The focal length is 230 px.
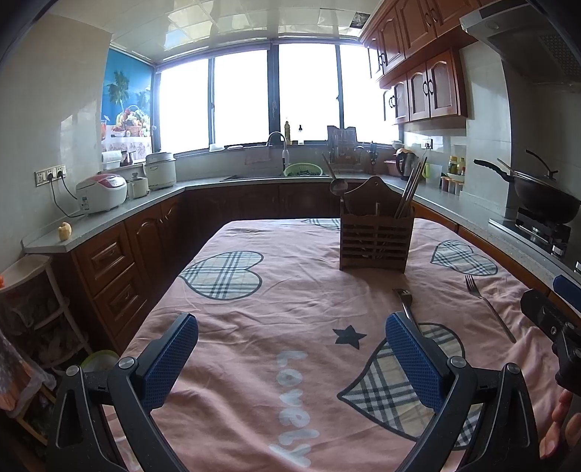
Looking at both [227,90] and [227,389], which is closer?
[227,389]

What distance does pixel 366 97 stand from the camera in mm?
1981

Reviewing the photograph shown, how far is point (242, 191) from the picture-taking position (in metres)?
1.595

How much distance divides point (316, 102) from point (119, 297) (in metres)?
2.293

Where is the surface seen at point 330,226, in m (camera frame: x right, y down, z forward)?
(0.125, -0.031, 0.717)

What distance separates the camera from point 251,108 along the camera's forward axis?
6.777ft

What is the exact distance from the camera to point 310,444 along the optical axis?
0.477ft

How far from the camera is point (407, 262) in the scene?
473mm

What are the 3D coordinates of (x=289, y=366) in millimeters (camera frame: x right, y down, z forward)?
(-2, 156, 244)

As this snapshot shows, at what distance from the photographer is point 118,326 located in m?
0.801

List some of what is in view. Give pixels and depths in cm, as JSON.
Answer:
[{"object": "pink cloth", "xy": [296, 302], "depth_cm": 36.2}]

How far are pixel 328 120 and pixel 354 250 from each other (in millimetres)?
2045

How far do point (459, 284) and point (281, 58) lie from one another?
249.0cm

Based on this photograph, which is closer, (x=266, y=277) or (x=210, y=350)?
(x=210, y=350)

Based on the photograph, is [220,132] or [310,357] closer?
[310,357]

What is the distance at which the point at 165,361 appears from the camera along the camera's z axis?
68 mm

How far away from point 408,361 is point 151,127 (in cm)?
280.1

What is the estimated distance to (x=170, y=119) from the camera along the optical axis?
6.776ft
